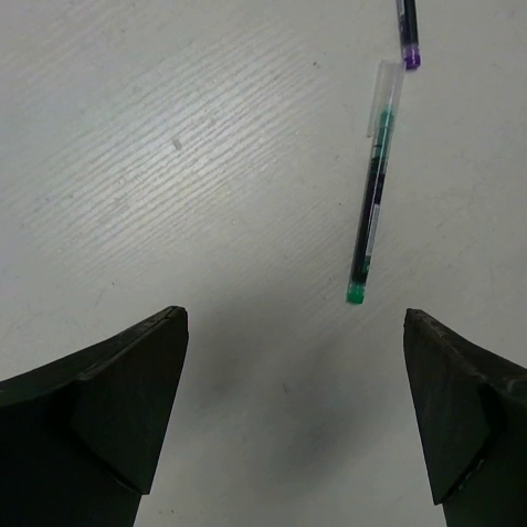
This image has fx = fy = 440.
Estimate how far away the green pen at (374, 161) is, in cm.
25.7
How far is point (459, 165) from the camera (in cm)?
26.6
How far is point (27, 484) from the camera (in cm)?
6.8
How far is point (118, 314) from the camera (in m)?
0.236
